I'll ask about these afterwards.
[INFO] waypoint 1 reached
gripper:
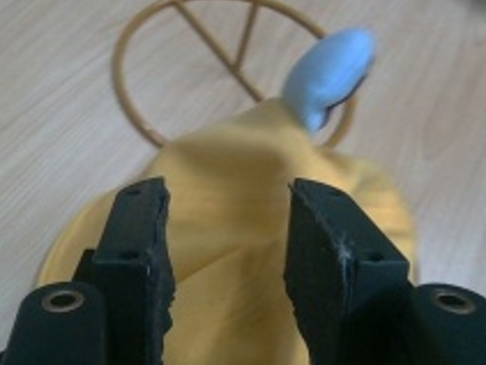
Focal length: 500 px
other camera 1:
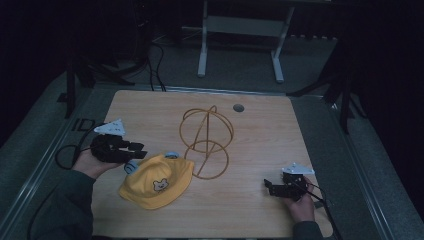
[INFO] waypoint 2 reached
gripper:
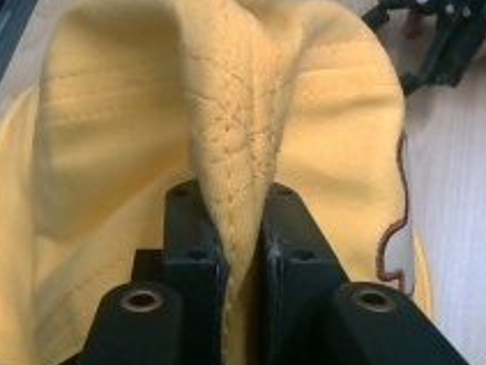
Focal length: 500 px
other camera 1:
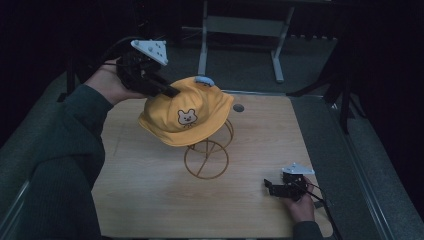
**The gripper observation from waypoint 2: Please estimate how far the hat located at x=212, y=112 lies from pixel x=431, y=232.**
41.6 cm.

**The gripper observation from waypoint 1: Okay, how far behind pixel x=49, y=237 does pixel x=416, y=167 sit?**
7.6 cm.

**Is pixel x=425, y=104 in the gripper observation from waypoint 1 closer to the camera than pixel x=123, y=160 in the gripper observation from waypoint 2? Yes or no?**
No.

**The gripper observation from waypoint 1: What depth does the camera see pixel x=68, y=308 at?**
6.7 cm.

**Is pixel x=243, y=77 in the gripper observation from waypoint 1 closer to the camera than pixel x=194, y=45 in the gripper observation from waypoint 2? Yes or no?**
No.

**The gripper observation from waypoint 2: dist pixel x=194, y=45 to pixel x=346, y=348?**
5.8 cm.

